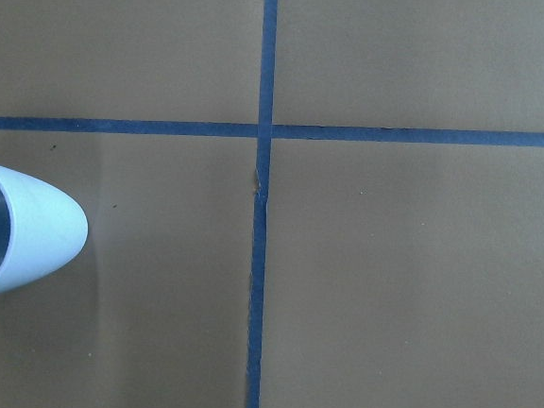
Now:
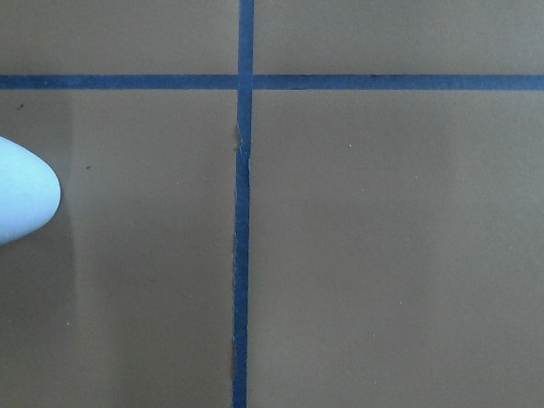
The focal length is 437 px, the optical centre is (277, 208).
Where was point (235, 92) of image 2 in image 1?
[255, 139]
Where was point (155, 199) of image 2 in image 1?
[177, 238]
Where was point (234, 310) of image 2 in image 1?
[248, 345]
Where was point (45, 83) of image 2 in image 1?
[77, 126]
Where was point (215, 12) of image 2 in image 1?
[239, 66]
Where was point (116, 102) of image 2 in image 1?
[143, 146]
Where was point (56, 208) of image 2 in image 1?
[83, 244]
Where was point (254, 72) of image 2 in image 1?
[273, 122]
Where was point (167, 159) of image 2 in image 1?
[190, 200]
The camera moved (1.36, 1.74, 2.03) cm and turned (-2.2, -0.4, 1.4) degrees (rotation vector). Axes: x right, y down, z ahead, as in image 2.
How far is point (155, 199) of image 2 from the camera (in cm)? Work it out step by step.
In image 1: (177, 238)
Lens distortion: small
Corrected for the turn = (177, 238) rotated by (2.2, 0.4, -1.4) degrees = (181, 224)
Parallax in x = 181 - 155 = 26 px
Pixels from centre = 181 - 277 = -96 px
Depth = (focal length * move right - pixels from centre * move ahead) / parallax = (437 * 1.36 - (-96) * 2.03) / 26 = (594.32 - (-194.88)) / 26 = 789.2 / 26 = 30.4 cm
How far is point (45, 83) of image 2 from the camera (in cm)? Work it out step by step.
In image 1: (77, 126)
Lens distortion: small
Corrected for the turn = (77, 126) rotated by (2.2, 0.4, -1.4) degrees = (77, 114)
Parallax in x = 77 - 45 = 32 px
Pixels from centre = 77 - 277 = -200 px
Depth = (focal length * move right - pixels from centre * move ahead) / parallax = (437 * 1.36 - (-200) * 2.03) / 32 = (594.32 - (-406)) / 32 = 1000.32 / 32 = 31.3 cm
